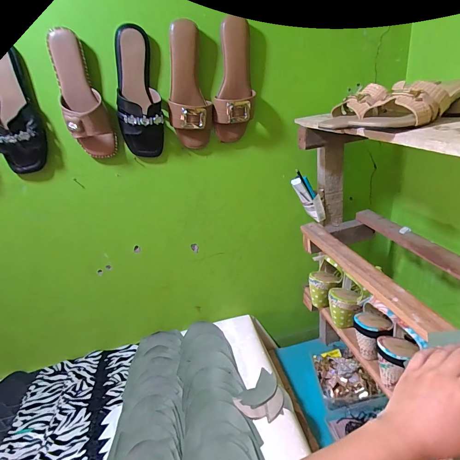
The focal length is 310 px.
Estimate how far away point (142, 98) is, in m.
0.623
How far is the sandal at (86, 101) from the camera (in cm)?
62.4
